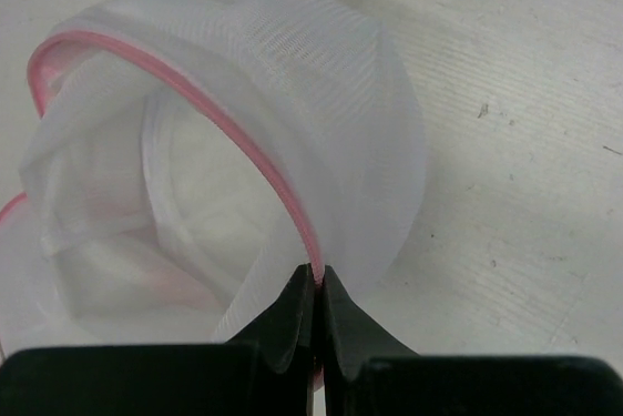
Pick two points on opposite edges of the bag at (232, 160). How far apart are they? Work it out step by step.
True size ≈ 20.1 cm
Edges: (22, 183), (423, 141)
Size in pixels = √((423 − 22)² + (183 − 141)²) = 403 px
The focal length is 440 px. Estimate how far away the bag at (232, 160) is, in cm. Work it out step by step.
Distance = focal length × true size / size in pixels = 440 × 20.1 / 403 = 21.9 cm
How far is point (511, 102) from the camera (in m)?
0.211
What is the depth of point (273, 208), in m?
0.222
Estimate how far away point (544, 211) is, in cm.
21.7
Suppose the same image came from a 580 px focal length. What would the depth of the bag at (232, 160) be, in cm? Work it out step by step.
Distance = focal length × true size / size in pixels = 580 × 20.1 / 403 = 28.9 cm
